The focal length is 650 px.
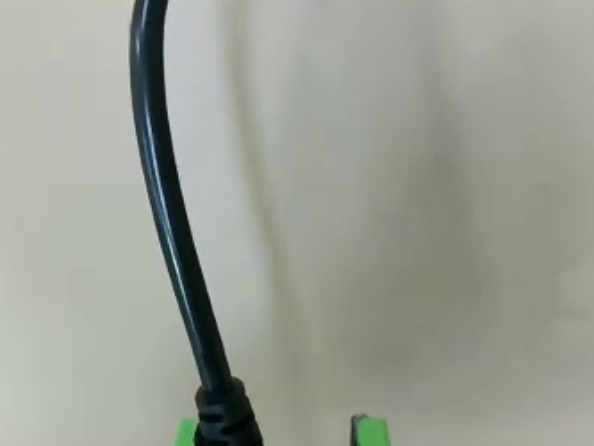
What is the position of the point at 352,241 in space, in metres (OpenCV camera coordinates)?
(0.017, 0.006, 0.202)

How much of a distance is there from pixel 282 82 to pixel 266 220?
43 mm

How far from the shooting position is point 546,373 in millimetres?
202

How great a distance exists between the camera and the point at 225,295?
8.30 inches

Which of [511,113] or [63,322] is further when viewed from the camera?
[63,322]

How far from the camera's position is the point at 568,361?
200 millimetres

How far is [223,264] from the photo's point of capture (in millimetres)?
209

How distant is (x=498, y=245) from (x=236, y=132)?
0.291 ft

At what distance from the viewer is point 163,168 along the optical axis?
0.395 feet

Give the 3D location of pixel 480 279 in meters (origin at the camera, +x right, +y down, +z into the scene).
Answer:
(0.058, 0.017, 0.199)

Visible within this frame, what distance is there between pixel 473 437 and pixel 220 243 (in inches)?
4.30

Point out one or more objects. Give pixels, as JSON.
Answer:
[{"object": "thin black power cable", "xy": [165, 197]}]

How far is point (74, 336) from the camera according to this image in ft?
0.725

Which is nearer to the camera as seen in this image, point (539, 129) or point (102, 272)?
point (539, 129)

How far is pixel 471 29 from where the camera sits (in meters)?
0.184

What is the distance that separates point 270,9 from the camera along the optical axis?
0.191 m

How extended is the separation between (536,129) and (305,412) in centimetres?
12.0
